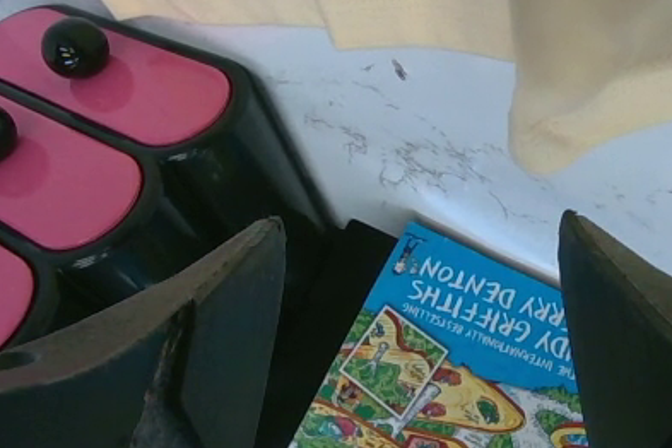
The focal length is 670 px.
1. Which edge of the photo, left or right, is the blue book nearer to?
right
2. If one sentence says the blue book is not left of centre and another says the blue book is not right of centre, which sentence is correct, the second or the first?
the first
